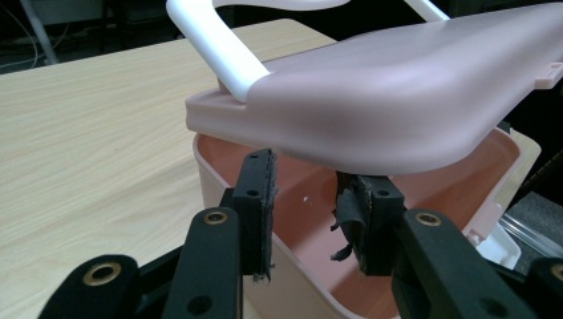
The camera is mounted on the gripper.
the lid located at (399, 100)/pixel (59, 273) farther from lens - pixel (59, 273)
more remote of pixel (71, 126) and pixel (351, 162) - pixel (71, 126)
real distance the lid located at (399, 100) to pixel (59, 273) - 29.0 centimetres
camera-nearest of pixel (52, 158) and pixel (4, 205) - pixel (4, 205)
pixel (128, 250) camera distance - 25.7 centimetres
